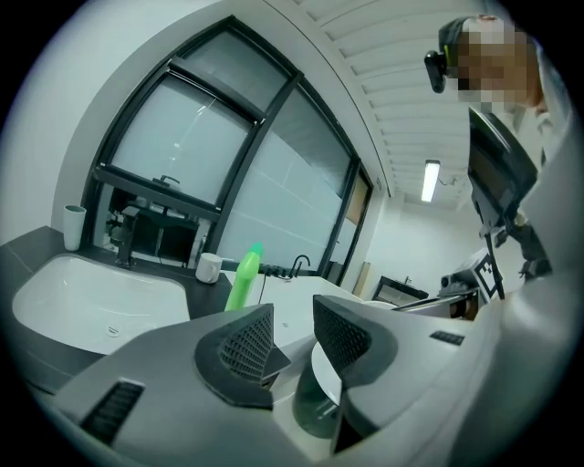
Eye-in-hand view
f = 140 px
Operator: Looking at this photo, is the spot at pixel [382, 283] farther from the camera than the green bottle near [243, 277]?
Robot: Yes.
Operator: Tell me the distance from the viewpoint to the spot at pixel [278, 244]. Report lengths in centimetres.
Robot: That's 144.6 centimetres.
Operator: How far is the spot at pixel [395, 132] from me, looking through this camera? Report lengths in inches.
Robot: It's roughly 58.2 inches from the lens.
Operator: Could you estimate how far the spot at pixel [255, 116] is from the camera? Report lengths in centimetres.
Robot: Around 84.9 centimetres.
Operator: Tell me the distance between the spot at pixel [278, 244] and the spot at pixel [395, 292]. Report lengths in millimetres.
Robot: 2918 millimetres or so.
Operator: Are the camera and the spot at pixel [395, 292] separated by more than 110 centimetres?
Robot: Yes.
